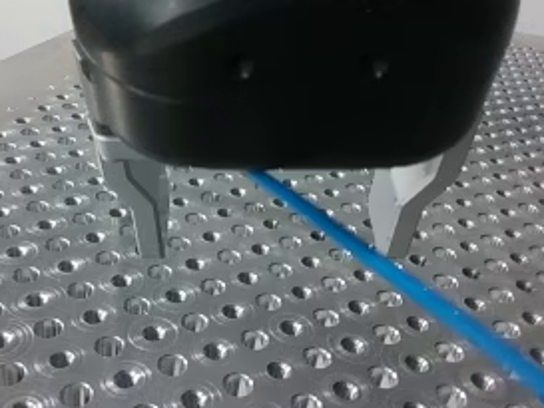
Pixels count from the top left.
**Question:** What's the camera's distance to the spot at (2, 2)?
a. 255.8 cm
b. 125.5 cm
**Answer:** b

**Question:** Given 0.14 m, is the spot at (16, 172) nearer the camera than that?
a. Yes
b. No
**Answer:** b

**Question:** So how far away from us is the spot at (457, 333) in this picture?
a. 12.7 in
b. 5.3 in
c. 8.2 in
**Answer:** c

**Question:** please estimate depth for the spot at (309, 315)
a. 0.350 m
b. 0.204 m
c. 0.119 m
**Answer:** b

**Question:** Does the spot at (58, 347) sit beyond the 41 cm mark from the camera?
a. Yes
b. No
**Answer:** b

